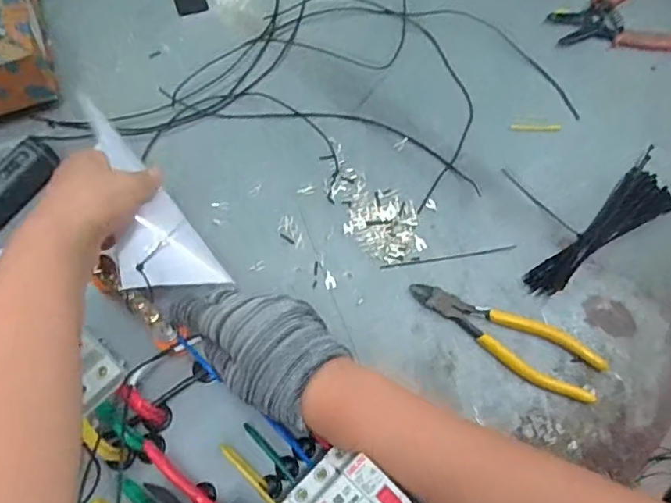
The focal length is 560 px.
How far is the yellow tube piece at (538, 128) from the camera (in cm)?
54.5
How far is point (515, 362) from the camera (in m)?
0.46
